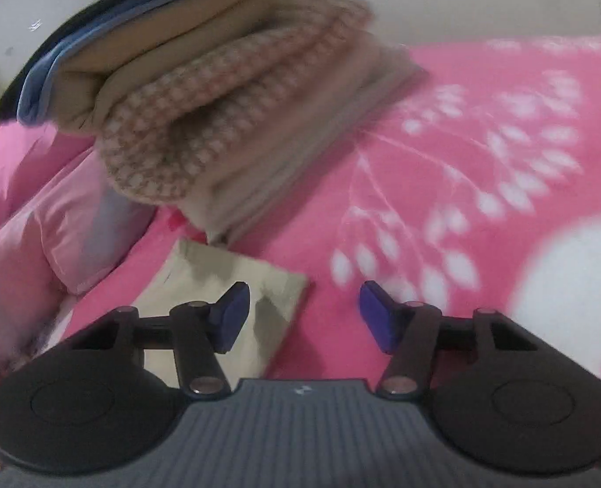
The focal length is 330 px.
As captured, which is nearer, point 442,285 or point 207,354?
point 207,354

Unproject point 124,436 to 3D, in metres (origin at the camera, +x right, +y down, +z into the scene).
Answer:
(-0.030, 0.033, 0.043)

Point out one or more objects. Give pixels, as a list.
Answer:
- trousers (227, 277)

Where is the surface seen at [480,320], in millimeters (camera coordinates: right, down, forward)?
(53, 23, 85)

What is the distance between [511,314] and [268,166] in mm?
189

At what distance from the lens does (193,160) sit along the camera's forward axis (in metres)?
0.208

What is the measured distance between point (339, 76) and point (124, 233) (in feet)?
0.890

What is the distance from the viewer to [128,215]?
0.329 meters

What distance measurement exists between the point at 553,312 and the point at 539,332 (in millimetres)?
10

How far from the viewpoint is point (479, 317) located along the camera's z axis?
0.286ft

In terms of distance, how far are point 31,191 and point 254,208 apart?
326mm

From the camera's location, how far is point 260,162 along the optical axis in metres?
0.236

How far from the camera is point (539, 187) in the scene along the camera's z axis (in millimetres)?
138

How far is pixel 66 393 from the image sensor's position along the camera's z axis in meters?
0.048

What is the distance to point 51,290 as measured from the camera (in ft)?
1.038

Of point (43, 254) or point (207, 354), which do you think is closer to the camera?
point (207, 354)

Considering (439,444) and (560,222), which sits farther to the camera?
(560,222)

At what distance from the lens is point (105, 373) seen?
57 millimetres
